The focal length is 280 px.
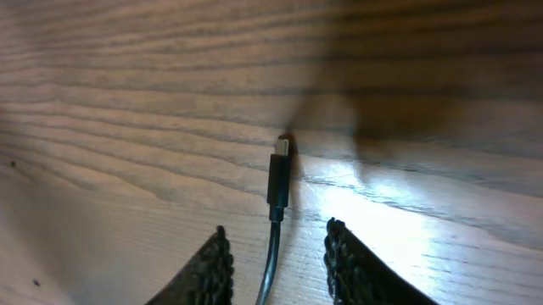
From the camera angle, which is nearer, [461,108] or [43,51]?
[461,108]

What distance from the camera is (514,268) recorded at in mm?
103

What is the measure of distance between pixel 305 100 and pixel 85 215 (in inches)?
8.55

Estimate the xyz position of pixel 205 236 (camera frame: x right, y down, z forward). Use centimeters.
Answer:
(-4.0, 5.4, 17.3)

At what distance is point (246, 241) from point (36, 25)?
188 mm

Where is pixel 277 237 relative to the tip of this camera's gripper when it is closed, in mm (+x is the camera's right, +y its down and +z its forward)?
(5, 7, 40)

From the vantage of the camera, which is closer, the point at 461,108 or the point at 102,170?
the point at 461,108

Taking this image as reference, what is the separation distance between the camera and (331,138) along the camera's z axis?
0.382 feet

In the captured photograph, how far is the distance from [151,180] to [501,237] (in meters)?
0.178

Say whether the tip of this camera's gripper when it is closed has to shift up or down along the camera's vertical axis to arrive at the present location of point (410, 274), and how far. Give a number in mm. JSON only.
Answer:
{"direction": "down", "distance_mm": 21}

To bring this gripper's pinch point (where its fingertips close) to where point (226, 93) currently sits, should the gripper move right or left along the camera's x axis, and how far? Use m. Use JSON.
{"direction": "left", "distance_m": 0.020}

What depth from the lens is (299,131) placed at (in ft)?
0.398

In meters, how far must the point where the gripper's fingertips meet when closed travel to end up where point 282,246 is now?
0.057

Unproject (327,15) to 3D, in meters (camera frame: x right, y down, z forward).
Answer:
(0.021, -0.050, 0.101)

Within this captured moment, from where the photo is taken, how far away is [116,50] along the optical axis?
0.150 meters

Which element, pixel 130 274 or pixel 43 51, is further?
pixel 130 274

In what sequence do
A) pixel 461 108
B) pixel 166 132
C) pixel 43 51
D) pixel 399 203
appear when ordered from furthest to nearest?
pixel 43 51 → pixel 166 132 → pixel 399 203 → pixel 461 108

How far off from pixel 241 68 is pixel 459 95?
0.084m

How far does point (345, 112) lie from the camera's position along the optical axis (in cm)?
11.0

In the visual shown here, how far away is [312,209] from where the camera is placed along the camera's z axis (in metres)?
0.132

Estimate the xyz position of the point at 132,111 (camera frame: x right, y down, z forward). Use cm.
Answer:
(-8.0, -2.3, 16.1)

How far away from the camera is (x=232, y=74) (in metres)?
0.125

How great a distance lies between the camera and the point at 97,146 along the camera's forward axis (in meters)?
0.188

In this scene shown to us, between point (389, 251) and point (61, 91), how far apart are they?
221 mm

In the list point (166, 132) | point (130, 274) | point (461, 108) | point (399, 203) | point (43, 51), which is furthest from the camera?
point (130, 274)

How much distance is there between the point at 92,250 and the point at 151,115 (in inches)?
6.62

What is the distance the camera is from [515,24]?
8.1cm
